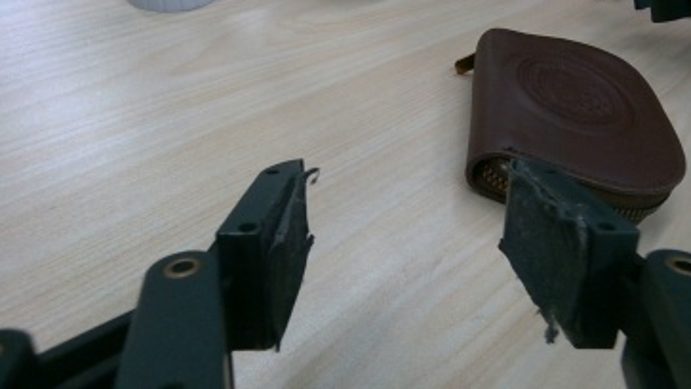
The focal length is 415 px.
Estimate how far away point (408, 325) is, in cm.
13.2
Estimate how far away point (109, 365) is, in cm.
6.0
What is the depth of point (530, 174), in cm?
9.2
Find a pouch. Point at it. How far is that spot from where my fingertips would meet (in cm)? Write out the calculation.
Where the fingertips would meet: at (410, 188), depth ≈ 11.4 cm
Pouch: at (570, 117), depth ≈ 17.5 cm
Ahead = object depth − fingertip depth = 17.5 − 11.4 = 6.1 cm
Right of the fingertips ≈ 7.3 cm
Down from the fingertips ≈ -2.6 cm
Straight-line distance = √(ahead² + right² + down²) = √(6.1² + 7.3² + (-2.6)²) = 9.9 cm
